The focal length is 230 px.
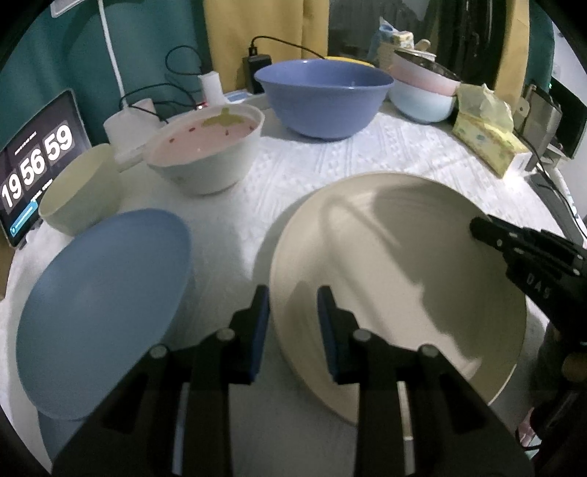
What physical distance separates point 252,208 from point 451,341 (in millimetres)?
191

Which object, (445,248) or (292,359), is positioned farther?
(445,248)

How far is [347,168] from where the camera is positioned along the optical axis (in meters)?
0.22

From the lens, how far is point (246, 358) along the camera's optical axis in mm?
70

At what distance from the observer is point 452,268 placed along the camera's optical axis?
146 mm

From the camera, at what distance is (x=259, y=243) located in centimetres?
17.3

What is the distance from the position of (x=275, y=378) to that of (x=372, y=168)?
0.21m

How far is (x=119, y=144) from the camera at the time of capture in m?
0.26

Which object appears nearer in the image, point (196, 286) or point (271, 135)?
point (196, 286)

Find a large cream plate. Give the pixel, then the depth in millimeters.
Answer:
[396, 278], 147 millimeters

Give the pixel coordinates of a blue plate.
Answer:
(98,304)

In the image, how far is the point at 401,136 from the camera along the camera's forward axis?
26.5 cm

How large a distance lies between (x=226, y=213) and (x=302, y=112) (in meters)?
0.13

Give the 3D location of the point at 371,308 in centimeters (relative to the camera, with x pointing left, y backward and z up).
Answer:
(-5.1, -13.5, -4.6)

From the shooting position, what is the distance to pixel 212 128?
0.752 feet

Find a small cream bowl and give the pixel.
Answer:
[80, 191]

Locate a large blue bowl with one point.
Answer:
(323, 95)

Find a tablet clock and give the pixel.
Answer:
[33, 165]

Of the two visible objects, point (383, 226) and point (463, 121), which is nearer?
point (383, 226)

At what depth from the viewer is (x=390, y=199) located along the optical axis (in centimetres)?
18.1

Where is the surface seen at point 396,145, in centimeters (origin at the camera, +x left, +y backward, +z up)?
(-13.3, -25.1, 11.8)

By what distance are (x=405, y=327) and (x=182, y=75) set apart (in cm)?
47.1
